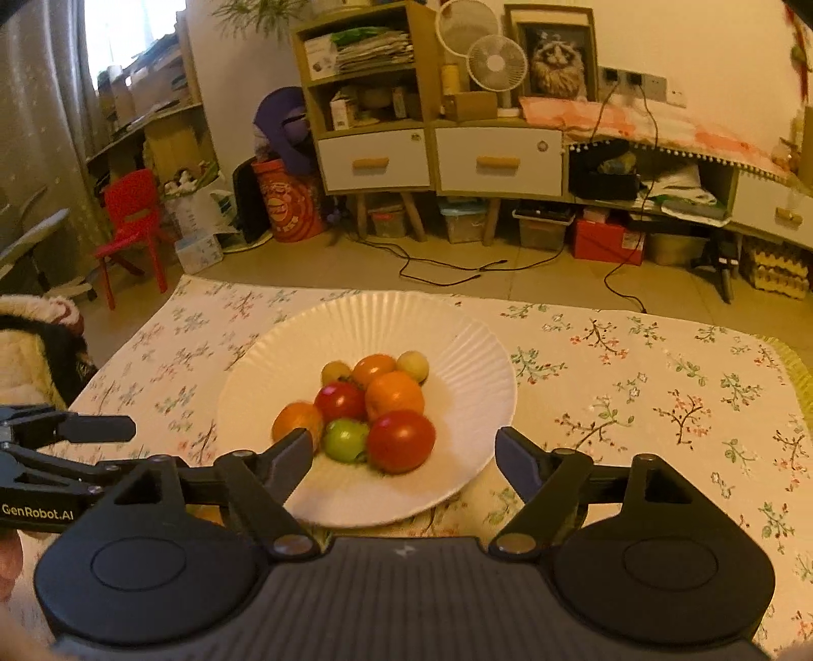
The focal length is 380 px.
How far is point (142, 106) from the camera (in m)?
1.444
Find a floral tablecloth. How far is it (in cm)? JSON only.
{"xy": [661, 407], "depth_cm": 23.7}
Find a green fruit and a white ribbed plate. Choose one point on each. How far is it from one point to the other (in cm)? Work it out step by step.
Green fruit: pixel (347, 439), depth ≈ 22.8 cm
White ribbed plate: pixel (458, 351), depth ≈ 28.5 cm
Difference across the image ≈ 9.3 cm
Depth difference = 28.5 - 22.8 = 5.7 cm
Distance = √(difference across the image² + depth difference²) = √(9.3² + 5.7²) = 10.9 cm
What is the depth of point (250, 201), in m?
1.304
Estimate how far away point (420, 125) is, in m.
0.949
